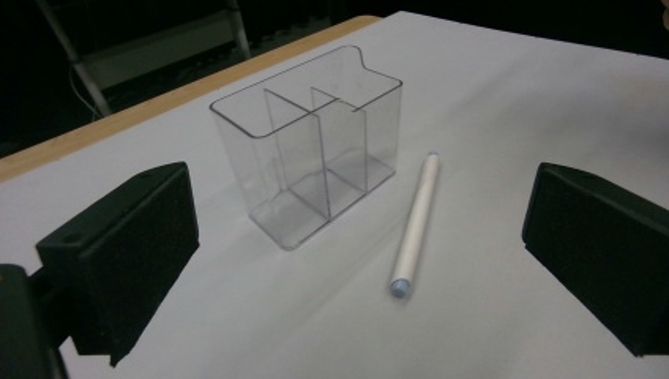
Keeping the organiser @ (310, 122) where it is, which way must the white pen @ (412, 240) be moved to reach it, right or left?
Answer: Left.
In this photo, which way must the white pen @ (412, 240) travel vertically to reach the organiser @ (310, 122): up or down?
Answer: Up.
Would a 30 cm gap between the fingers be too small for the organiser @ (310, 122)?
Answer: No.
